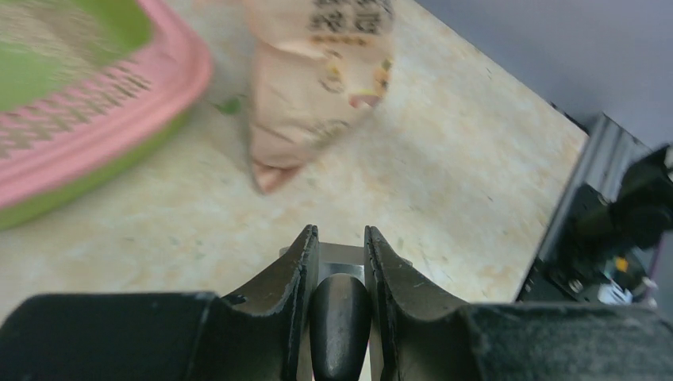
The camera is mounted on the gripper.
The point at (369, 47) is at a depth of 30.2 centimetres.
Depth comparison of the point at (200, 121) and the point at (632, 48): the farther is the point at (632, 48).
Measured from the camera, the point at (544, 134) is 56.9 centimetres away.
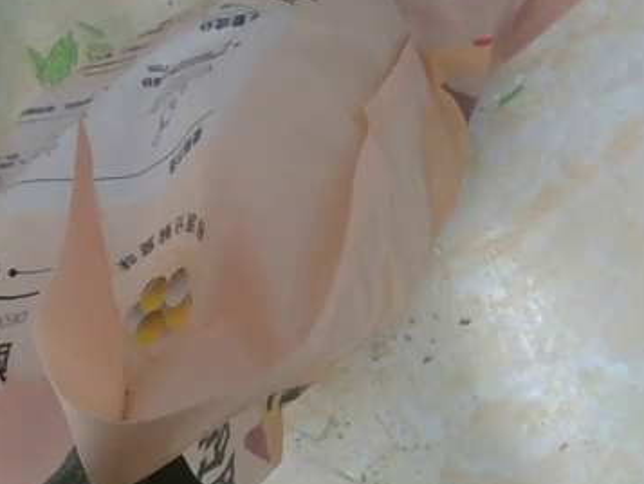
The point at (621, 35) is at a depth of 30.4 centimetres.
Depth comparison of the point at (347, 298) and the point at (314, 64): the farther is the point at (314, 64).
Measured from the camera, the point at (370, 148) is 19.0 centimetres away.
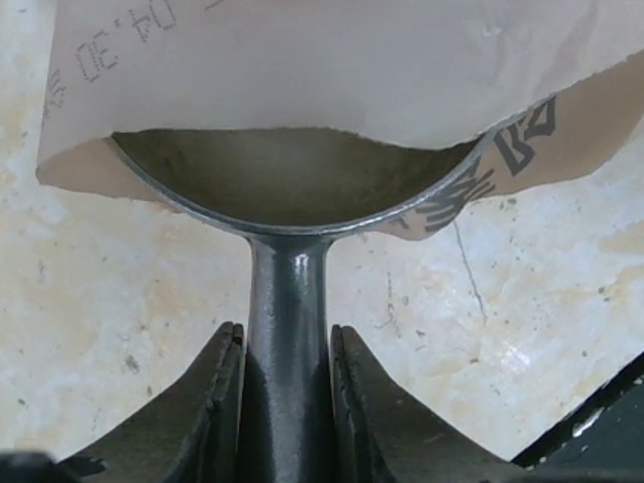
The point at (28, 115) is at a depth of 30.3 centimetres.
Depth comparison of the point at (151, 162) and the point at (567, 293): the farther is the point at (567, 293).
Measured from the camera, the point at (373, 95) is 9.6 centimetres away.
